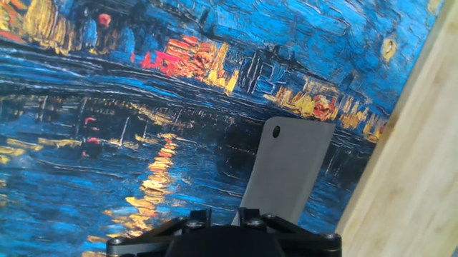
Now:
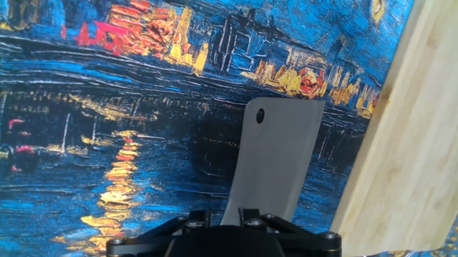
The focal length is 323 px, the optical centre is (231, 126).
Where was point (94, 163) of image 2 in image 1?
[142, 156]
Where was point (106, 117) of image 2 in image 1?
[155, 122]
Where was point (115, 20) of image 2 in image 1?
[170, 50]
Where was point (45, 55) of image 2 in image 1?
[117, 73]
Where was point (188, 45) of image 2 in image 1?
[223, 71]
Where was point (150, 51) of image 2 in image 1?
[193, 74]
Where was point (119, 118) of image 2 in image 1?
[165, 123]
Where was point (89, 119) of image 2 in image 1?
[142, 122]
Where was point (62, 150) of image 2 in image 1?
[120, 144]
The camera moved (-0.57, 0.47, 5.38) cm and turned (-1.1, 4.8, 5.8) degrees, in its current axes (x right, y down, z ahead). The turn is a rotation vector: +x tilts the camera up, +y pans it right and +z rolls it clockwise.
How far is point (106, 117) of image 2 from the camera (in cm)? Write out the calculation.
In image 1: (155, 122)
Lens distortion: small
Without the rotation = (155, 122) rotated by (1.1, -4.8, -5.8) degrees = (125, 125)
Disparity in x = 125 - 106 = 19 px
Pixels from centre = 125 - 231 = -106 px
Depth = (focal length * move right - pixels from centre * move ahead) / disparity = (323 * (-0.57) - (-106) * 5.38) / 19 = (-184.11 - (-570.28)) / 19 = 386.17 / 19 = 20.3 cm
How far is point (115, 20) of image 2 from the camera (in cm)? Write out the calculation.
In image 1: (170, 50)
Lens distortion: small
Without the rotation = (170, 50) rotated by (1.1, -4.8, -5.8) degrees = (133, 50)
Disparity in y = 50 - 20 = 30 px
Pixels from centre = 50 - 126 = -76 px
Depth = (focal length * move down - pixels from centre * move ahead) / disparity = (323 * 0.47 - (-76) * 5.38) / 30 = (151.81 - (-408.88)) / 30 = 560.69 / 30 = 18.7 cm
